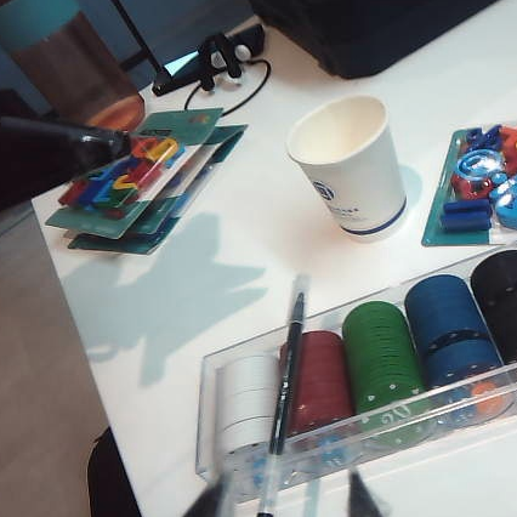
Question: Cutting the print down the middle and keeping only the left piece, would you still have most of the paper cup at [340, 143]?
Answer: no

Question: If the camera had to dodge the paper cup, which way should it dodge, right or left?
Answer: left

